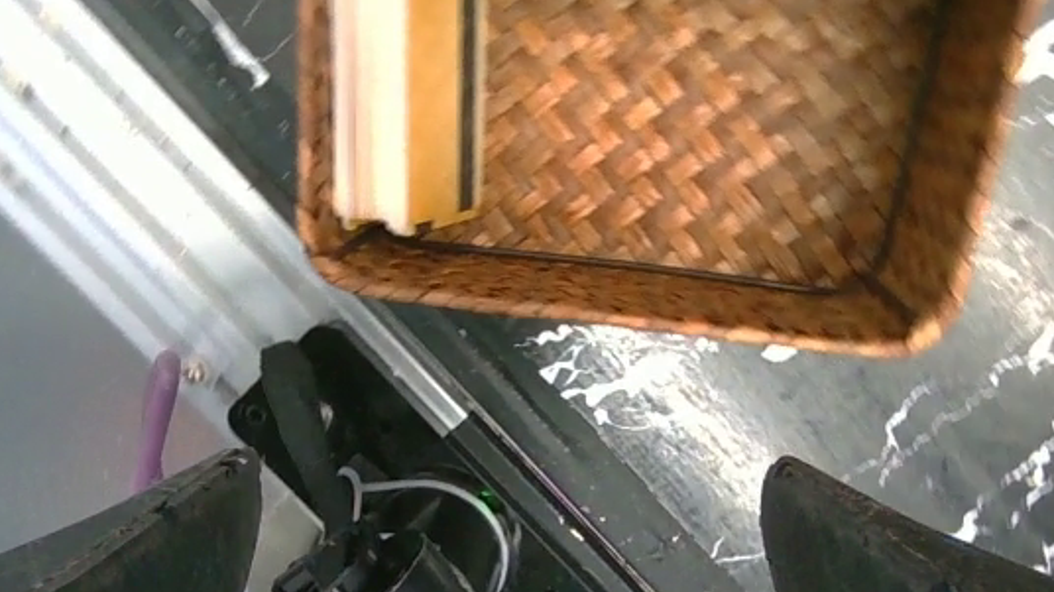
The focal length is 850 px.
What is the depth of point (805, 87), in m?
0.289
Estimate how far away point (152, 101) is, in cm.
32.9
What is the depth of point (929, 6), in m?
0.275
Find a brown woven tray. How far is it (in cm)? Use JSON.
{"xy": [758, 42], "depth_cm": 28.6}
